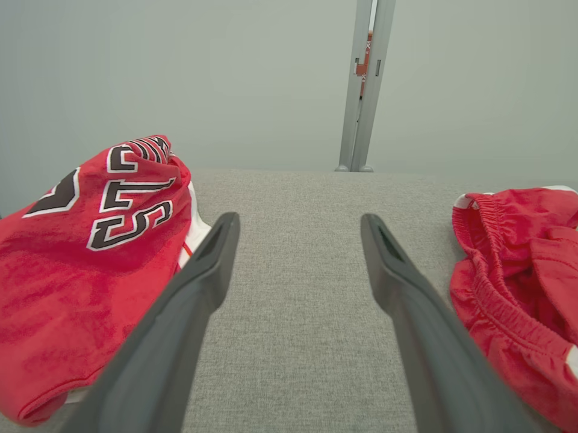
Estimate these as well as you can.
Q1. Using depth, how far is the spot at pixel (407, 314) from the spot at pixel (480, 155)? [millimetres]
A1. 862 millimetres

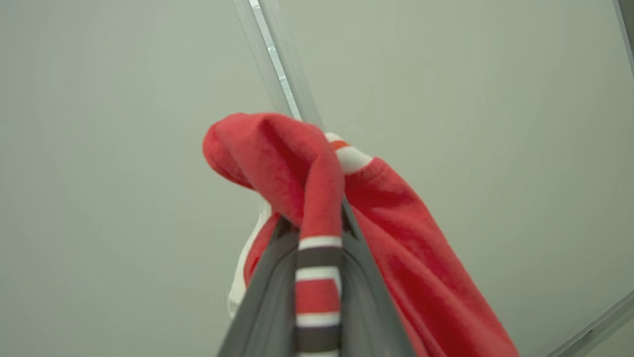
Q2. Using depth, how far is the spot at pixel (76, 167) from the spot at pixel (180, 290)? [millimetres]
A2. 288 millimetres

